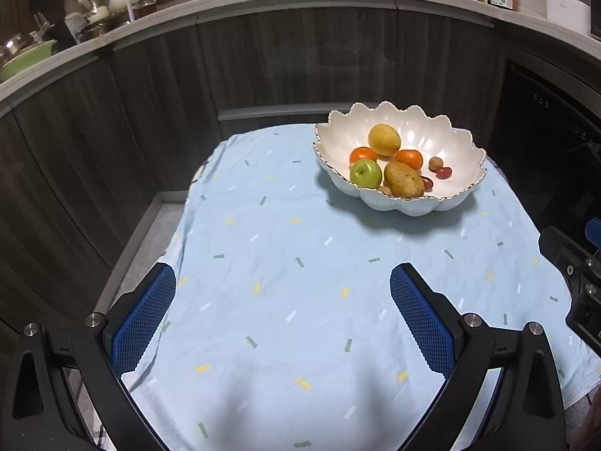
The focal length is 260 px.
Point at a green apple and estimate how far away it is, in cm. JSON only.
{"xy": [365, 172], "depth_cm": 35.0}
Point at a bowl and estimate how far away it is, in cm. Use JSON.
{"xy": [433, 136], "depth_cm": 42.7}
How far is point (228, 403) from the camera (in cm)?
17.8
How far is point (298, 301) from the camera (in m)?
0.26
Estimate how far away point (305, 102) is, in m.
0.79
